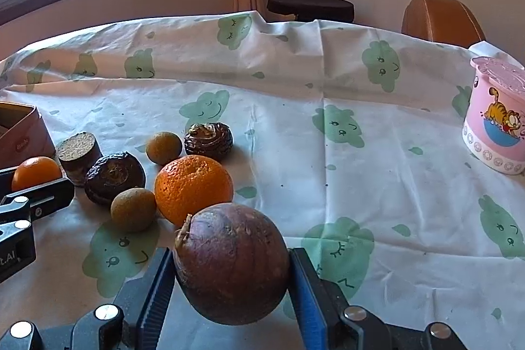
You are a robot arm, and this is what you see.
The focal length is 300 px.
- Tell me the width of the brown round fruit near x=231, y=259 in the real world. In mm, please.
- Around 41 millimetres
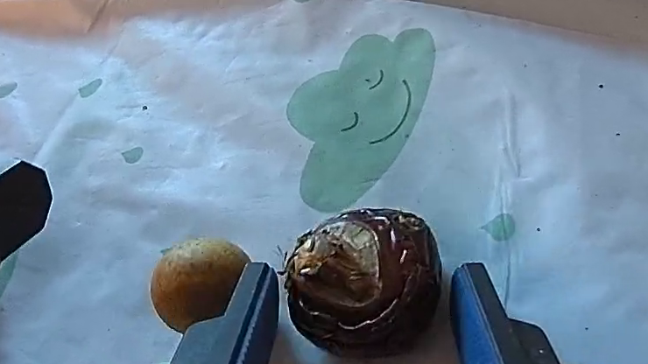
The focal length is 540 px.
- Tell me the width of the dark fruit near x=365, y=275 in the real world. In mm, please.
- Around 35 millimetres
